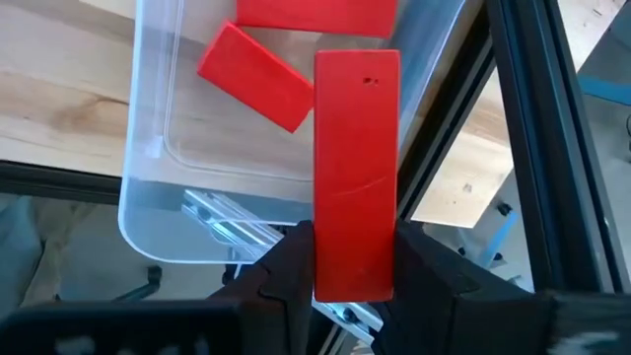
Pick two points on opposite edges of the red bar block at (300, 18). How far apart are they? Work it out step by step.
Physical span: about 8.8 cm
Opposite edges: (237, 18), (395, 18)
Span in pixels = 395 - 237 = 158 px
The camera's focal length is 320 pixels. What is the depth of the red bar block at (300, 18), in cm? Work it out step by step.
Depth = focal length * physical span / span in pixels = 320 * 8.8 / 158 = 17.8 cm
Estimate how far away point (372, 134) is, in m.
0.089
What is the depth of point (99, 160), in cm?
19.1
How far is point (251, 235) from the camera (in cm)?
21.2
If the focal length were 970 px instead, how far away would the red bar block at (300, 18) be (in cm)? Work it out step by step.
Depth = focal length * physical span / span in pixels = 970 * 8.8 / 158 = 54.0 cm
